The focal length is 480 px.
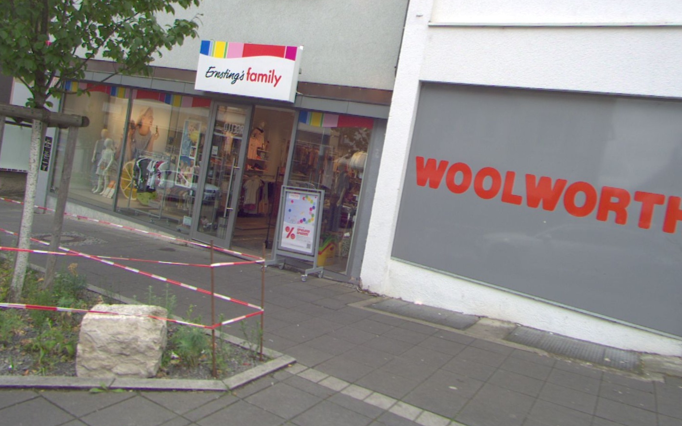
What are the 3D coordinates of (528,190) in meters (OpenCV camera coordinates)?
(2.30, -0.27, 5.81)

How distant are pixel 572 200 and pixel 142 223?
7664 millimetres

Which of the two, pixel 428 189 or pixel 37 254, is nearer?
pixel 428 189

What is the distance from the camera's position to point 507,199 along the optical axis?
19.5 feet

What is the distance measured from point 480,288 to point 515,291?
461 millimetres

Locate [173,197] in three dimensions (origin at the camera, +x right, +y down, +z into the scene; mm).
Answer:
(-3593, -319, 10291)

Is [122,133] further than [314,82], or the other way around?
[122,133]

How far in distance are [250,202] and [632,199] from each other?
7.72 metres

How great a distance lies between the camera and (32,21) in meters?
4.27

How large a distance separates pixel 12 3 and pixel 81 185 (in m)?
7.81

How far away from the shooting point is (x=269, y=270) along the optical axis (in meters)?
7.63

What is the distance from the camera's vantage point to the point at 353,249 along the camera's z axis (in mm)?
7495

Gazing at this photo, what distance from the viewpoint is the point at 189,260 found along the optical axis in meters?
7.74

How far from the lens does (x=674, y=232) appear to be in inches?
198

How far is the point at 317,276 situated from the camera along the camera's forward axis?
7484 millimetres

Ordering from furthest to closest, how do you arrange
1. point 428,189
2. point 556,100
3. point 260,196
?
1. point 260,196
2. point 428,189
3. point 556,100

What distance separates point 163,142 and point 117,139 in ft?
5.10

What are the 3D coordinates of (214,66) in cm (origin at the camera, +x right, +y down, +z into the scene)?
(-211, -235, 792)

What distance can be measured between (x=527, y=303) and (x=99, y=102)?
1053 cm

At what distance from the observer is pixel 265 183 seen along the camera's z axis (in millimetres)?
11326

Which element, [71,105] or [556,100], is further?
[71,105]

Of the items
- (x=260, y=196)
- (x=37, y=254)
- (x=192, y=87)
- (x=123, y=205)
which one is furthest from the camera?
(x=260, y=196)

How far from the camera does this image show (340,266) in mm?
8850
